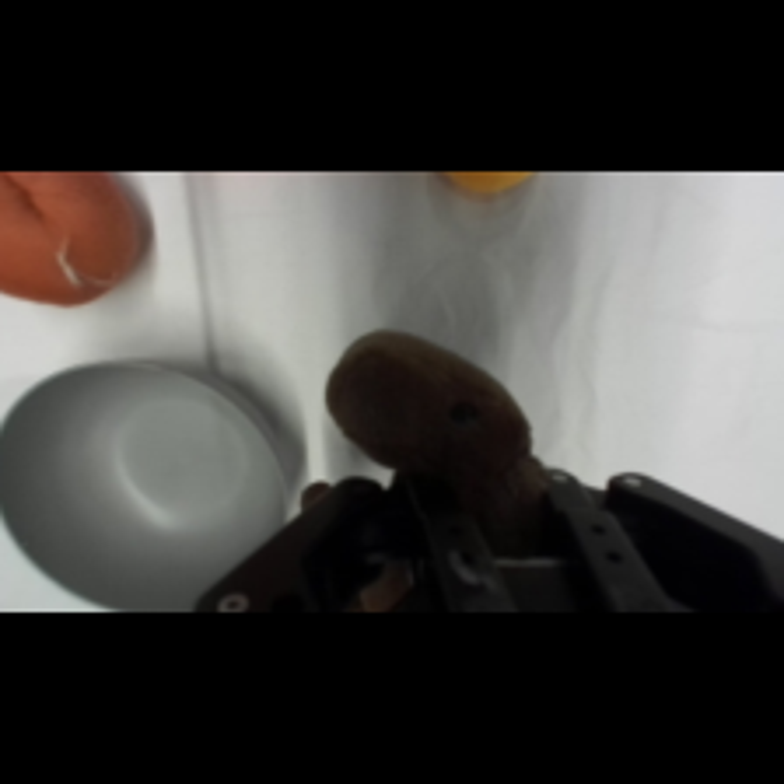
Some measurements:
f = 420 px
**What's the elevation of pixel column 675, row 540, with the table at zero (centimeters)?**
19.8 cm

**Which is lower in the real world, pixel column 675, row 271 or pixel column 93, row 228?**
pixel column 675, row 271

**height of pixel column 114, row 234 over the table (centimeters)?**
4.1 cm

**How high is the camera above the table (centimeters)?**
28.6 cm

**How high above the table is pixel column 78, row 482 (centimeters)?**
2.3 cm

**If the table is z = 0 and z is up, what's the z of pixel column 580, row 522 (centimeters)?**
20.6 cm

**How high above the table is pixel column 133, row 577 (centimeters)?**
3.6 cm

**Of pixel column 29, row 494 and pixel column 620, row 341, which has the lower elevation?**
pixel column 620, row 341

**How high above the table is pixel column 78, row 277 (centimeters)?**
5.8 cm

